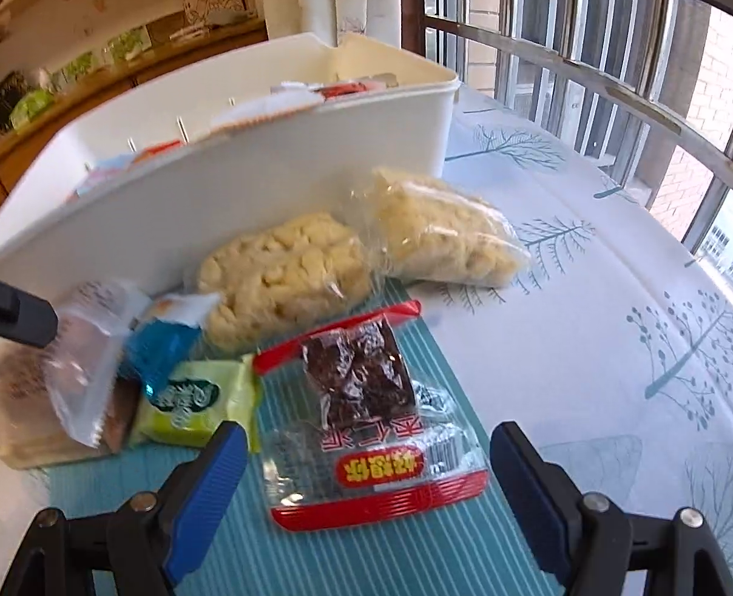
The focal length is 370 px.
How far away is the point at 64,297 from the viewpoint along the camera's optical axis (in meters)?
0.17

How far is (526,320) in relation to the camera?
180 millimetres

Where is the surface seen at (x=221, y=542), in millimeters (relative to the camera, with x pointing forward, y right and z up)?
(119, -60, -98)

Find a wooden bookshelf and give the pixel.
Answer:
[82, 11]

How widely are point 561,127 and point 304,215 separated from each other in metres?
0.39

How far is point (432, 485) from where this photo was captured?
124mm

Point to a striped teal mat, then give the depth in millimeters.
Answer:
[368, 593], 105 millimeters

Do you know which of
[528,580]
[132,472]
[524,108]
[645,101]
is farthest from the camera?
[524,108]

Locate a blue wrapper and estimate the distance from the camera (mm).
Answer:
(164,345), 132 mm

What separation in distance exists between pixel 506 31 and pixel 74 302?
1.863 feet

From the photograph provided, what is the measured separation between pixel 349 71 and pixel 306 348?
0.31 m

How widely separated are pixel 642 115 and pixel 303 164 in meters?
0.34

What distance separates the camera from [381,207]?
17.6 centimetres

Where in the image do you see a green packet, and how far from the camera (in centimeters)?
[198, 399], 14.5 centimeters

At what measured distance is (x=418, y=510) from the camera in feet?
0.40

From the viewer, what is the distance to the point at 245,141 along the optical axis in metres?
0.16

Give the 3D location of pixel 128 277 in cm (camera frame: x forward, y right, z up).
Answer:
(18.6, -13.9, 1.5)

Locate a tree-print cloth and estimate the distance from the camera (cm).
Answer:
[641, 296], 18.4 cm

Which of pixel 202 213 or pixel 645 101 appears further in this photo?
pixel 645 101

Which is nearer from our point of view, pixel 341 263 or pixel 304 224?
pixel 341 263

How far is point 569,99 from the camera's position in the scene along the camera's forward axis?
37.1 cm

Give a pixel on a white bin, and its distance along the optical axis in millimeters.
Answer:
[222,199], 177 millimeters

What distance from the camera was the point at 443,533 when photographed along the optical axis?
0.12 m
